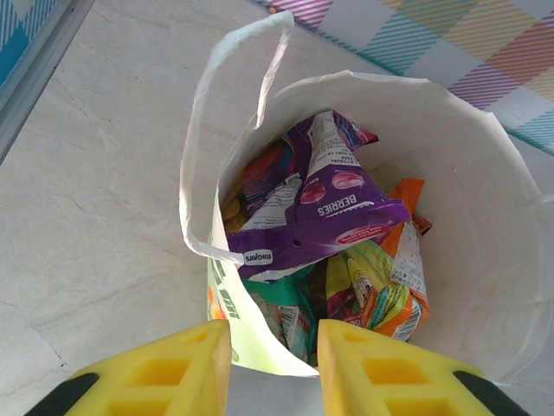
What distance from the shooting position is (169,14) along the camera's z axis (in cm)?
46.5

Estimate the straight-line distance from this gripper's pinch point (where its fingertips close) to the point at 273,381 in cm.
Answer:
33.3

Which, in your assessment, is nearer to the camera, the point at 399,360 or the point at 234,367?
the point at 399,360

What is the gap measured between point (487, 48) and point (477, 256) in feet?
1.42

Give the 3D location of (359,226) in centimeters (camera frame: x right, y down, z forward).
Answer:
(4.8, 0.9, 18.5)

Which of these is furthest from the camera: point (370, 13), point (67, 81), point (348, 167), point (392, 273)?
point (370, 13)

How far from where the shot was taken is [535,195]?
224 mm

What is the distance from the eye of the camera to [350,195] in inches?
7.61

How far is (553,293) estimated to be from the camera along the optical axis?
0.681 ft

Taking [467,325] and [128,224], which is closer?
[467,325]

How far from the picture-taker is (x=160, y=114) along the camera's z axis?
1.387 feet

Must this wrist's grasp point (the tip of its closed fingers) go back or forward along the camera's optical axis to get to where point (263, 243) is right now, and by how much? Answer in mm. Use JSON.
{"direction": "forward", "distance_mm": 133}

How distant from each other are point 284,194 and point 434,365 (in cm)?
18.1

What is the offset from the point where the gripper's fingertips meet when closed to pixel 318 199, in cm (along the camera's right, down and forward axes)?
(2.7, -4.1, 11.0)

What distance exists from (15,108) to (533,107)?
802 mm

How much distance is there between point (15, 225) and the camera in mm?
339

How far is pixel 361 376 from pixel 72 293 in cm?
35.8

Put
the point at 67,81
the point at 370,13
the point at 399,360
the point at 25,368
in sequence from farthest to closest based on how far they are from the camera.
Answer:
the point at 370,13 > the point at 67,81 > the point at 25,368 > the point at 399,360

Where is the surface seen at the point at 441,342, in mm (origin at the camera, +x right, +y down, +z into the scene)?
(125, 98, 249)

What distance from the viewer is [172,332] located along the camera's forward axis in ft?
1.19

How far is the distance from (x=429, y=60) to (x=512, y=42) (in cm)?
11.5

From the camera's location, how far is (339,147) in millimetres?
211

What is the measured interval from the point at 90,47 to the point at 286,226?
1.220ft

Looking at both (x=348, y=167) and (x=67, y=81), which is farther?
(x=67, y=81)

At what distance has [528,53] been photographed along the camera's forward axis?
0.52m

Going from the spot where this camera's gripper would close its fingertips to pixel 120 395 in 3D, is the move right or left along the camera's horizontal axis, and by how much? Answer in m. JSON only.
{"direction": "left", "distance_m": 0.027}

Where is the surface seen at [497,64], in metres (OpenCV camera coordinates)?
(0.367, -0.235, 0.548)
